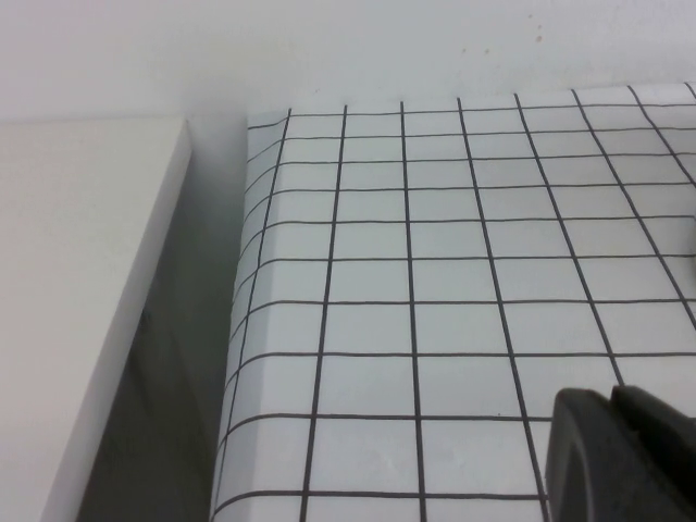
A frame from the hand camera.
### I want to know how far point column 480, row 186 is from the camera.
Approx. 17.5 in

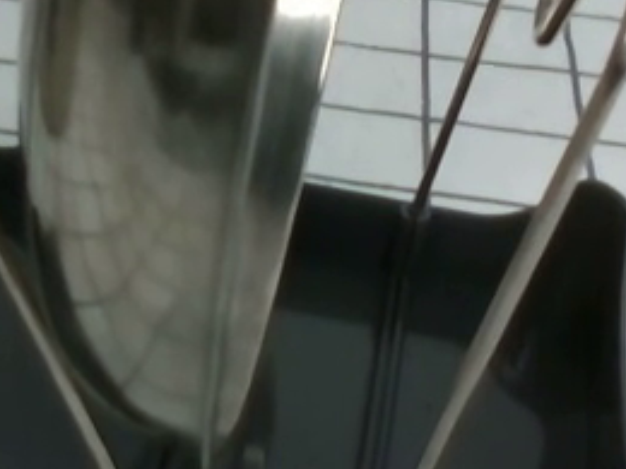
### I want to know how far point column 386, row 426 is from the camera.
Approx. 14.0 in

